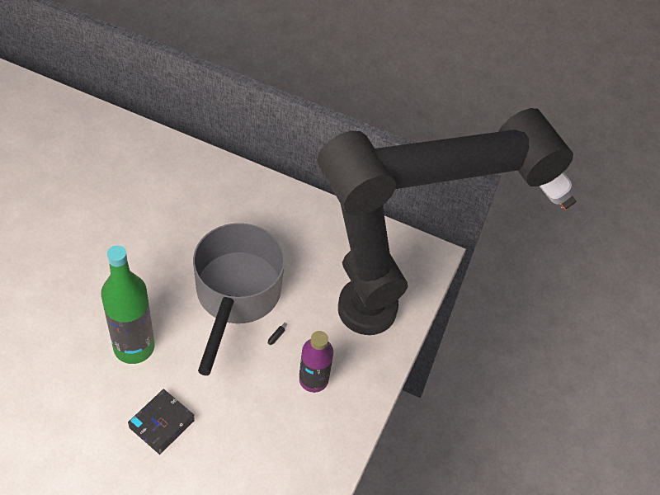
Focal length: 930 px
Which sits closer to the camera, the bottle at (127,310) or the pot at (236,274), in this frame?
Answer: bottle
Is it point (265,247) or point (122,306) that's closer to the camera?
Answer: point (122,306)
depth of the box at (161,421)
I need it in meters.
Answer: 1.61
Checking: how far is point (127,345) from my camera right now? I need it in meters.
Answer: 1.64
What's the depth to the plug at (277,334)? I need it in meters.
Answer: 1.74
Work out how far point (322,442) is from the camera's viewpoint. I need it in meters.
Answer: 1.64
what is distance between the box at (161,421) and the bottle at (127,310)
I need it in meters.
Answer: 0.21
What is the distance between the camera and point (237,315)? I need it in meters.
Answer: 1.74
